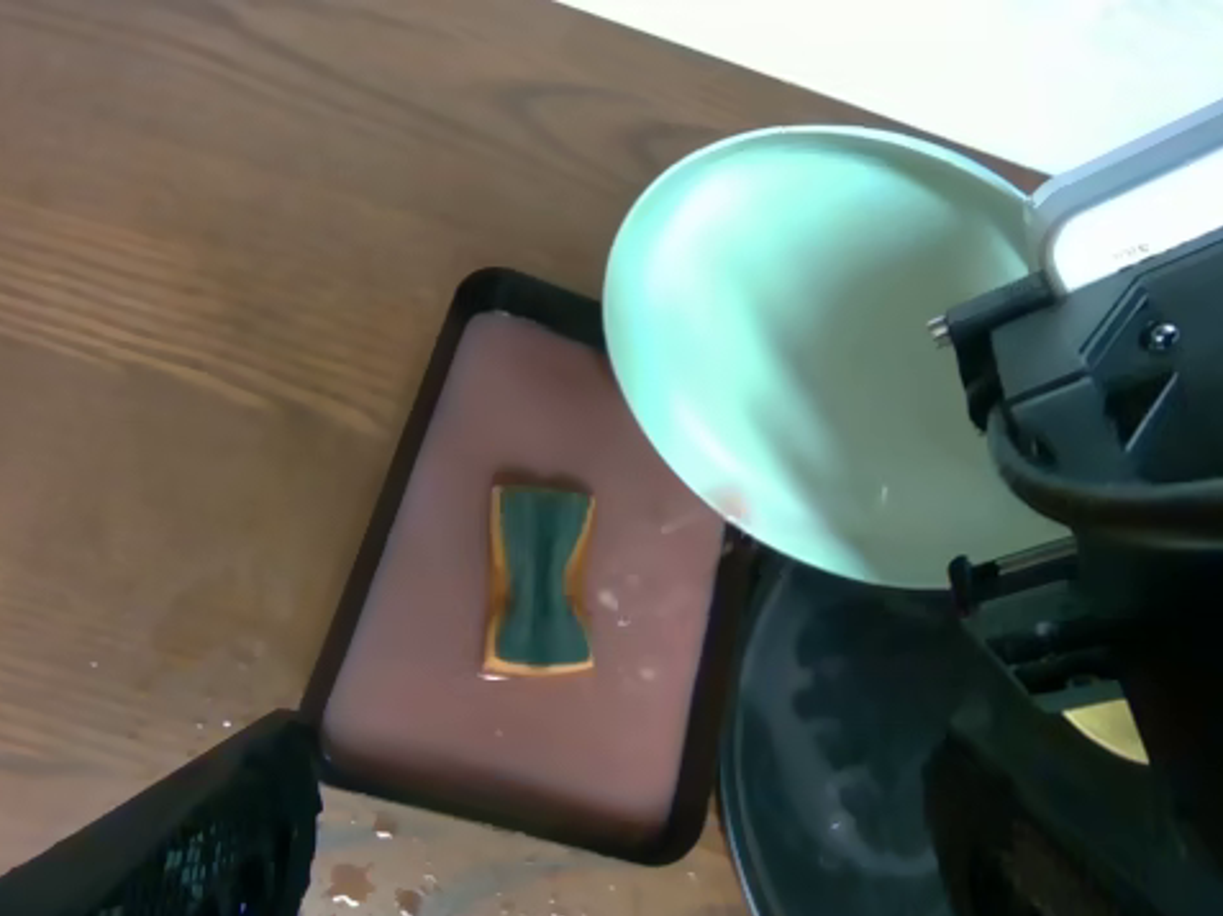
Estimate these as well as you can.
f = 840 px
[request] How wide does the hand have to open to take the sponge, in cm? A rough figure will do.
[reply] approx. 4 cm
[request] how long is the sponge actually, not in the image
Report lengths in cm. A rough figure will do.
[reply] approx. 9 cm
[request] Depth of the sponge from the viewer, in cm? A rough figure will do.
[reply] approx. 42 cm
